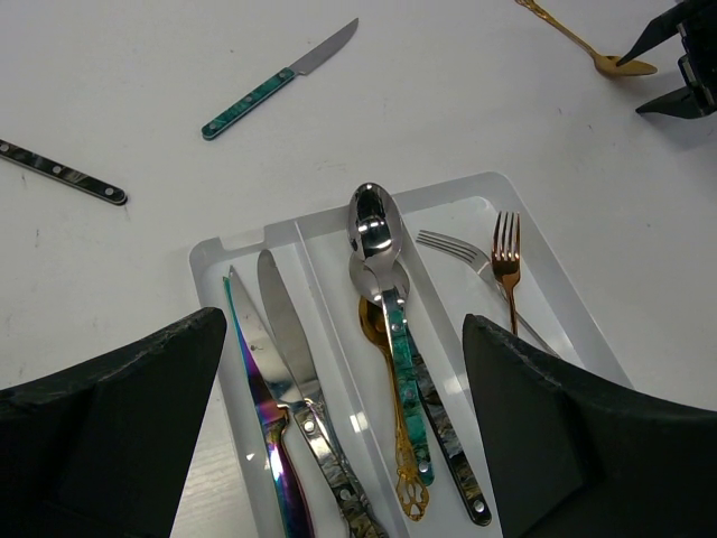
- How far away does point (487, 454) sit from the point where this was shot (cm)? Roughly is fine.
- Somewhere near 12 cm.
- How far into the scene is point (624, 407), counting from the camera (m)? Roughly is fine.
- Approximately 0.07 m.
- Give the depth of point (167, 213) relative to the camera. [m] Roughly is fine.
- Looks like 0.35 m.
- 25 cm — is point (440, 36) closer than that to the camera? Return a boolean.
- false
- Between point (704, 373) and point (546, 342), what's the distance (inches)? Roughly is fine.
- The distance is about 5 in.
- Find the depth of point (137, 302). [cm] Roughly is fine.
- I'd say 32 cm.
